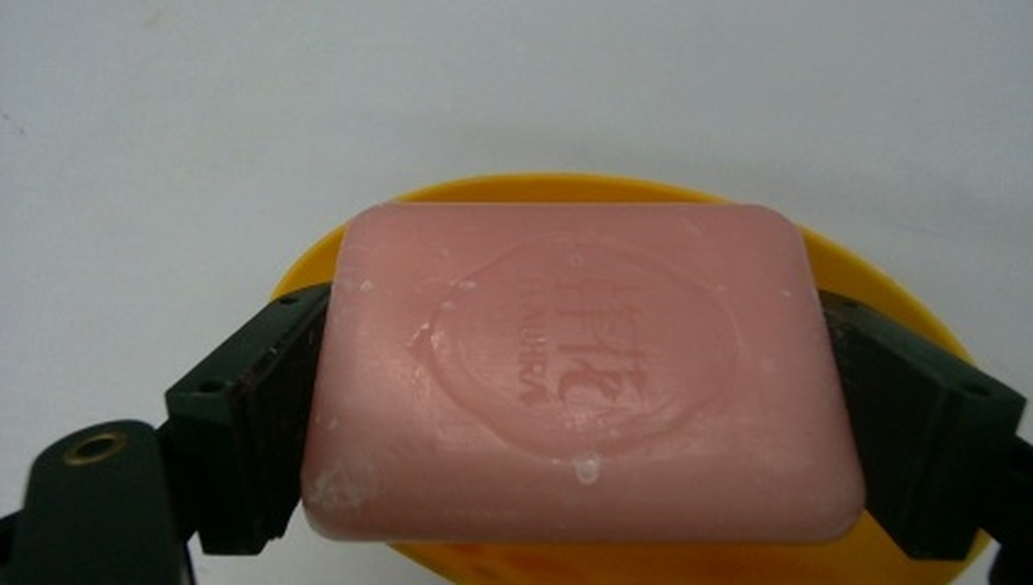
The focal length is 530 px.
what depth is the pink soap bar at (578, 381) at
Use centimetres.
approximately 7.3cm
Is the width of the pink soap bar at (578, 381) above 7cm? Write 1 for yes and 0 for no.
0
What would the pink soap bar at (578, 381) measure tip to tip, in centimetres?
approximately 7.5cm
